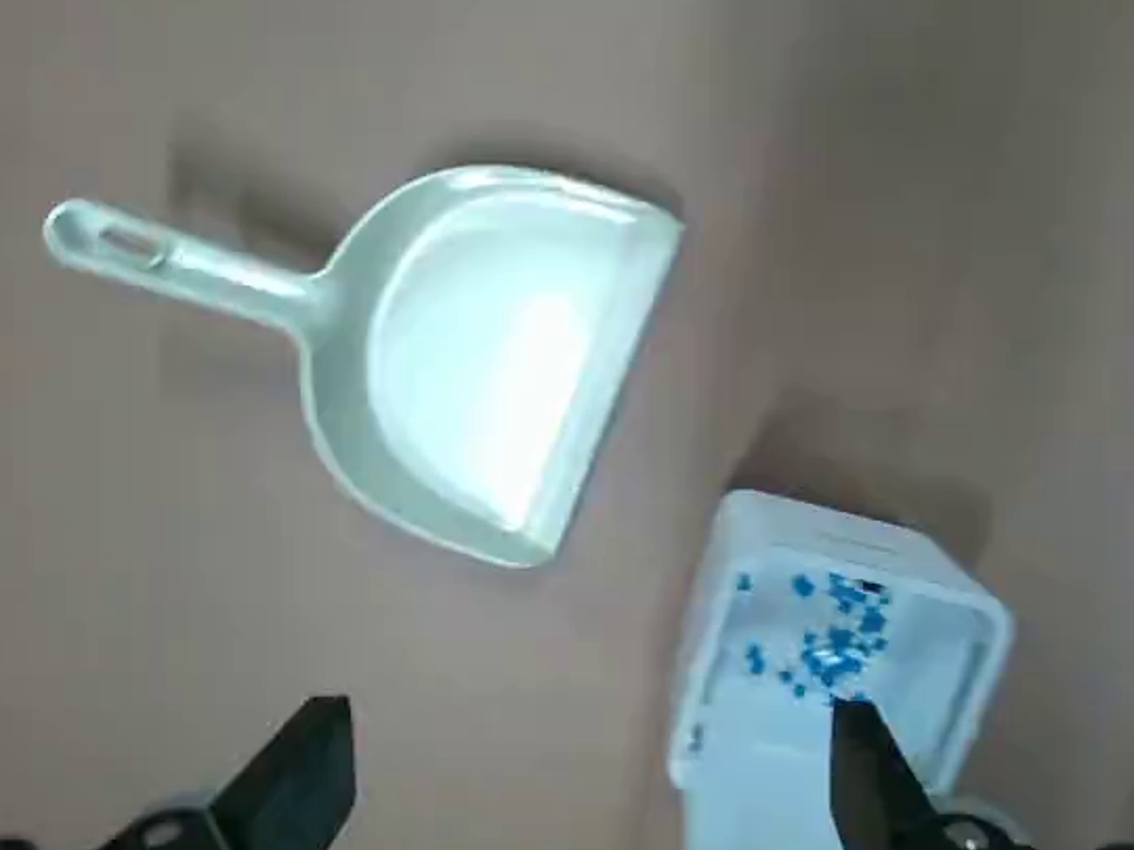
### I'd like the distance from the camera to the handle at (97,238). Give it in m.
0.411

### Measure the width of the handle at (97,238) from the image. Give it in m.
0.031

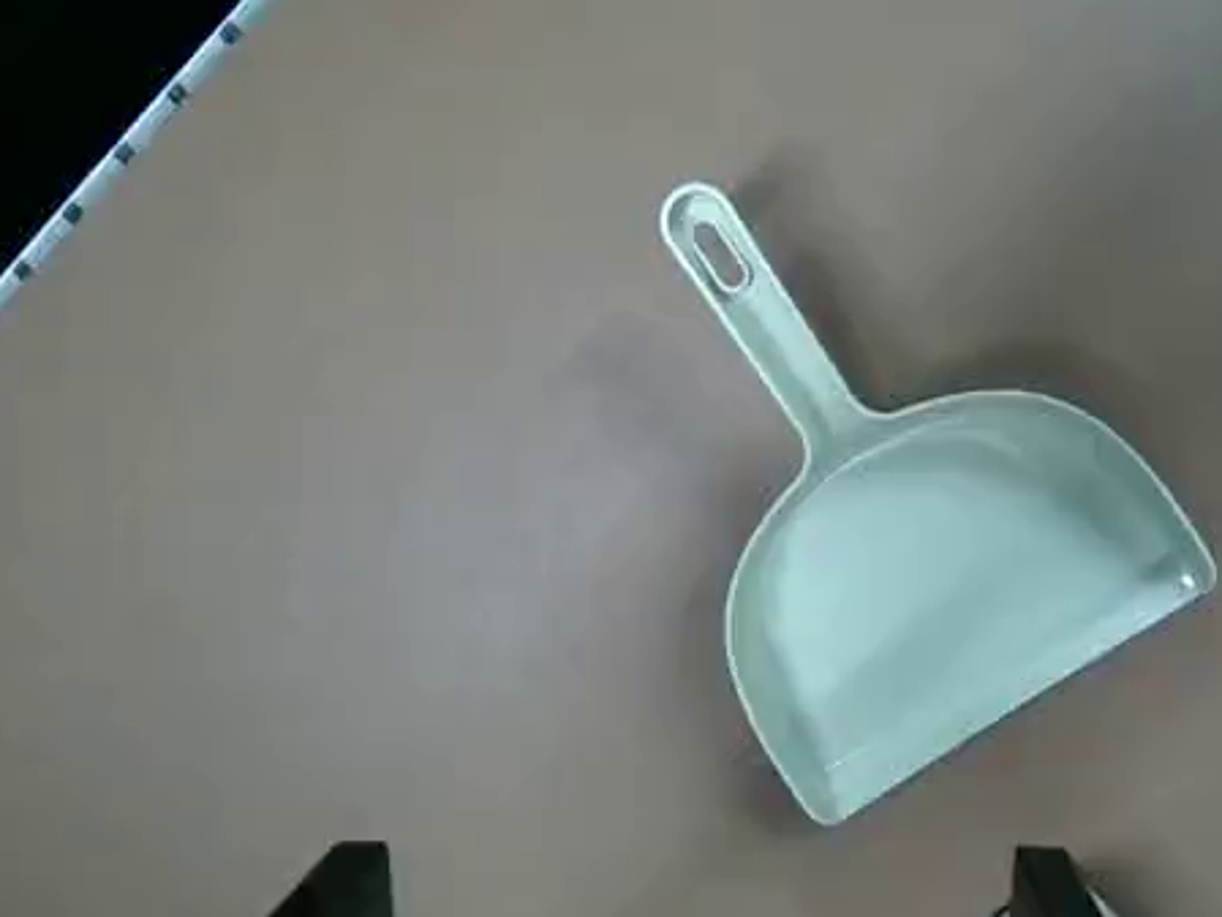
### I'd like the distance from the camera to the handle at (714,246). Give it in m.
0.476

